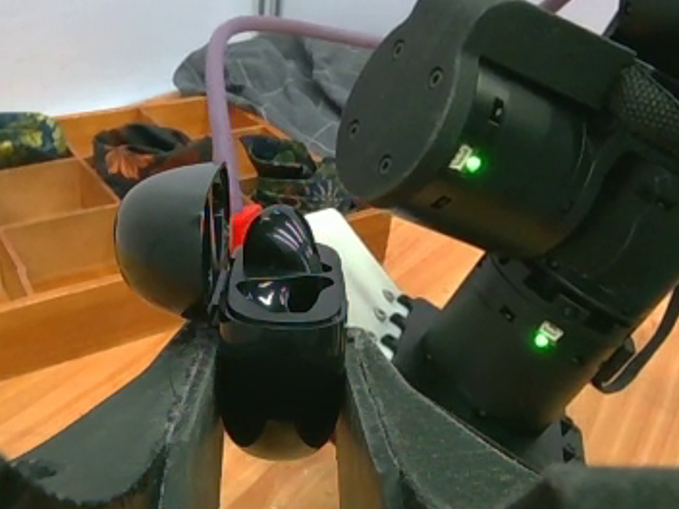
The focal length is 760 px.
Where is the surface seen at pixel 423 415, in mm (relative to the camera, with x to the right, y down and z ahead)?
(10, 20, 97)

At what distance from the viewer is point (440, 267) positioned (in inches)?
22.98

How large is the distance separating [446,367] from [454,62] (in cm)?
11.6

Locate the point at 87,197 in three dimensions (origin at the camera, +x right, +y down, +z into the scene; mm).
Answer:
(-191, -43, 559)

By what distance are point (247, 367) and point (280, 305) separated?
0.036 feet

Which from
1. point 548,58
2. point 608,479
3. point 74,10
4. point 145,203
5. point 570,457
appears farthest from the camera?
point 74,10

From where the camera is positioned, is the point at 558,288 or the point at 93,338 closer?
the point at 558,288

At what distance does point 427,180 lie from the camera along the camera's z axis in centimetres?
19.9

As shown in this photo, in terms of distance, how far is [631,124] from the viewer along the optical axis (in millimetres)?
215

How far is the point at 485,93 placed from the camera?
0.198 meters

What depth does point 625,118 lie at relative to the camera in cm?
21.5

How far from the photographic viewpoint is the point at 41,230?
1.593 ft

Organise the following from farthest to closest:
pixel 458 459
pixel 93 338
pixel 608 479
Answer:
pixel 93 338 → pixel 458 459 → pixel 608 479

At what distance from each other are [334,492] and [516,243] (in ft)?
0.685

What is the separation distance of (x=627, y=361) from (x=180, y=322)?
29.2cm

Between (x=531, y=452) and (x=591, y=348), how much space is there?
0.043 metres

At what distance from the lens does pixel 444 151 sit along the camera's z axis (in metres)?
0.195

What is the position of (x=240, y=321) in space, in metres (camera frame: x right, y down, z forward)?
(-0.015, 0.010, 0.110)

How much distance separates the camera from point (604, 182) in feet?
0.763

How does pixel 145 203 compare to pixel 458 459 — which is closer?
pixel 458 459

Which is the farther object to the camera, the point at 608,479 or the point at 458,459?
the point at 458,459

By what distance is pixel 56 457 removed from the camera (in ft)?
0.252

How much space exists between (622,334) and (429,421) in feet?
0.580
